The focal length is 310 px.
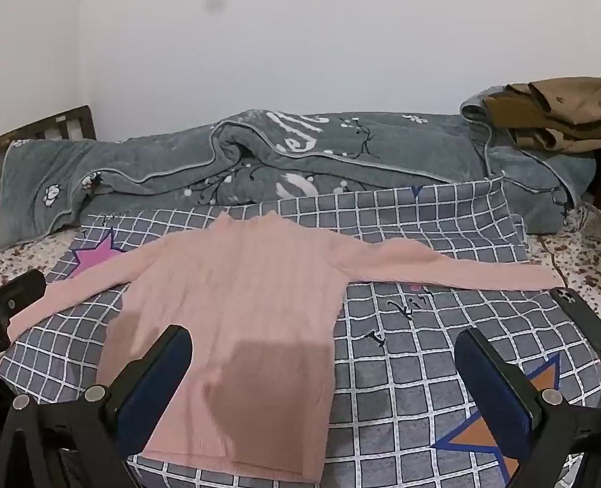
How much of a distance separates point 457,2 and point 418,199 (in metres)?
0.751

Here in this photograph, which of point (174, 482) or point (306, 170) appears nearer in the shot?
point (174, 482)

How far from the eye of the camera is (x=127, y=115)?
1.066 m

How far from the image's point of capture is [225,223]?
63.7 cm

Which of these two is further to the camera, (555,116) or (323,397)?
(555,116)

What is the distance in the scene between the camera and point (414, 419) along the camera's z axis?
26.7 centimetres

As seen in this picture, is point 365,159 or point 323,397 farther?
point 365,159

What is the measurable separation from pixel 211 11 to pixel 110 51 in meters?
0.492

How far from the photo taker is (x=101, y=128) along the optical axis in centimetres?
110.9

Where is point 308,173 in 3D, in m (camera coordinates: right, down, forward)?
(0.016, -0.159, 0.683)

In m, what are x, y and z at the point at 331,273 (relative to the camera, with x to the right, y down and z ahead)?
(0.048, 0.047, 0.484)

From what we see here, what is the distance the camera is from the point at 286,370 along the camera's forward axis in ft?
1.068

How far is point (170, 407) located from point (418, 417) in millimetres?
273

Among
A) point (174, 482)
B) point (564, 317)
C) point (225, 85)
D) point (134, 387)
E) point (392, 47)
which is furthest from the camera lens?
point (225, 85)

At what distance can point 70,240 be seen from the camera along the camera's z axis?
0.669 meters

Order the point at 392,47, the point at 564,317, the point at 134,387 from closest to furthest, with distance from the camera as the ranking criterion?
the point at 134,387, the point at 564,317, the point at 392,47

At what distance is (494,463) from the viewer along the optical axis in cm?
20.6

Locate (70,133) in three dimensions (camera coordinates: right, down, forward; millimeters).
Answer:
(-1003, -468, 996)

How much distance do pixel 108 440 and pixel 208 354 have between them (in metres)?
0.316

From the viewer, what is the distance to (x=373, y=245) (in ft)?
1.774

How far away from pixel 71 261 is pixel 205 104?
72.6 centimetres

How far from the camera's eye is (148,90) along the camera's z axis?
0.999m

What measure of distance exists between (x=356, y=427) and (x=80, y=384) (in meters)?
0.375
